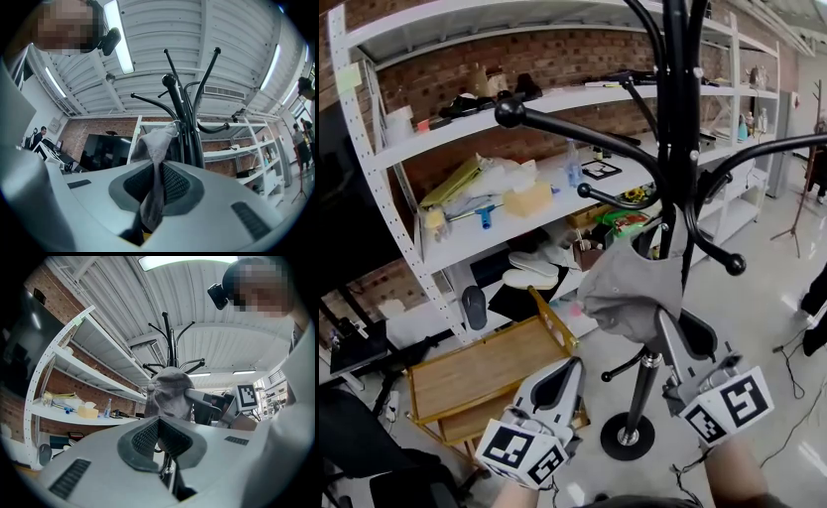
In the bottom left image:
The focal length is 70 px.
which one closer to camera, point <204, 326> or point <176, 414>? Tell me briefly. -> Point <176, 414> is nearer the lens.
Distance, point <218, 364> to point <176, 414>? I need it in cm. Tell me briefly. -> Roughly 322 cm.
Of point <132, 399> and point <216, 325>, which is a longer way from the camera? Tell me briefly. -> I think point <132, 399>.
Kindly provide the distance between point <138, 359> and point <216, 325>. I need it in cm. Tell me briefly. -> Roughly 211 cm in a straight line.
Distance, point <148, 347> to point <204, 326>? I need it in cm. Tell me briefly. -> Somewhere around 134 cm.
